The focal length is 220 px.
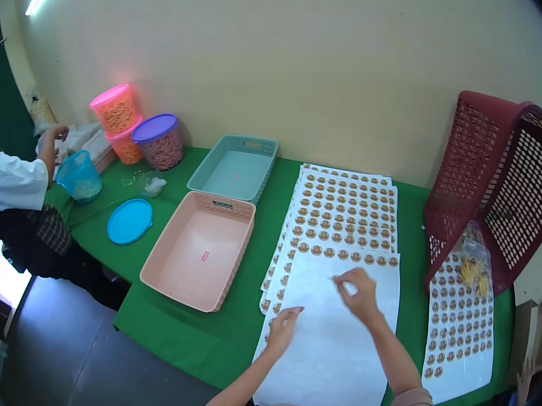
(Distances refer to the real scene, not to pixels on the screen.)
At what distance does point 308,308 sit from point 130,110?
3.369 ft

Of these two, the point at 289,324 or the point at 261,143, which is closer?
the point at 289,324

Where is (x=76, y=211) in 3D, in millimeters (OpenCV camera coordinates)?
(-821, 38, 677)

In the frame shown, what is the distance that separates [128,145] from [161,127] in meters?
0.263

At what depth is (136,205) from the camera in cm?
71.9

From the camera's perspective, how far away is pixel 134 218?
0.681m

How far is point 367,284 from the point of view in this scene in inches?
13.49

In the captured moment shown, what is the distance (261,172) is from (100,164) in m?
0.877

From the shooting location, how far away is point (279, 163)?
0.849m

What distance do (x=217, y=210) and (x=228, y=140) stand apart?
32.4 centimetres

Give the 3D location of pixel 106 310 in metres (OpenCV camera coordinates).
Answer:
(-1.096, 0.747, 1.070)

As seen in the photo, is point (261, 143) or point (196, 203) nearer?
point (196, 203)

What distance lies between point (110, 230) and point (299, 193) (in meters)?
0.682

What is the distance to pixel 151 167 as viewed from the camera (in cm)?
83.9

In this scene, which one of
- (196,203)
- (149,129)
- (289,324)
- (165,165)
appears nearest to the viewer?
(289,324)

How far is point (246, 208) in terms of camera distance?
0.638 m

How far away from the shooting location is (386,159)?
5.606ft

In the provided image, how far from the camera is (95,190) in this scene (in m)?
0.766

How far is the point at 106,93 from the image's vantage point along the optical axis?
0.674m

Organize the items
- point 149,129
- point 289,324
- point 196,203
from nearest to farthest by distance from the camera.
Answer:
point 289,324 → point 196,203 → point 149,129

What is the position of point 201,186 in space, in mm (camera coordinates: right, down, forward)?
(-235, -55, 727)

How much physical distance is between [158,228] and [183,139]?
0.413 metres
